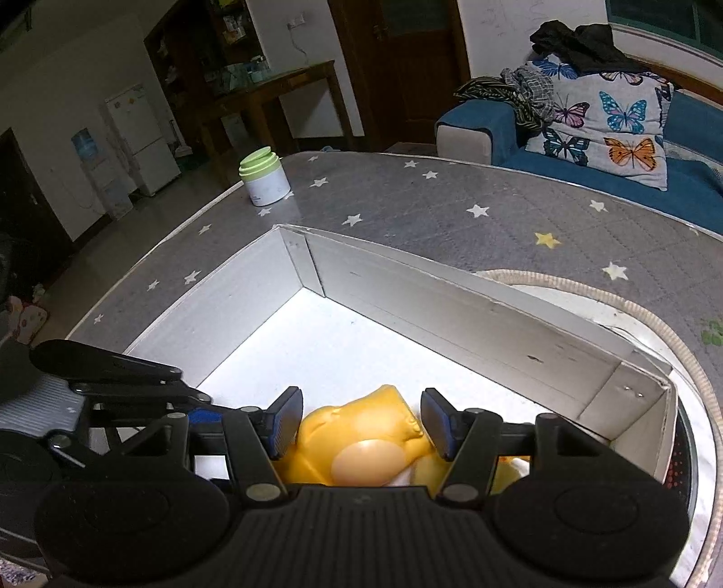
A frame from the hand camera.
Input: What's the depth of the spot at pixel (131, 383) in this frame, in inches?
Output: 5.4 in.
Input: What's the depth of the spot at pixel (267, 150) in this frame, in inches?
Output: 16.7 in.
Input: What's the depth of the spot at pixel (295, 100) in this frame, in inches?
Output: 90.3 in.
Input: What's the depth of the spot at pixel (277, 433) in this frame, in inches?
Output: 3.9 in.
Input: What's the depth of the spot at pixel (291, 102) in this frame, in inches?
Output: 91.8 in.
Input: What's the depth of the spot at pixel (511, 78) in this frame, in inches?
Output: 39.3 in.
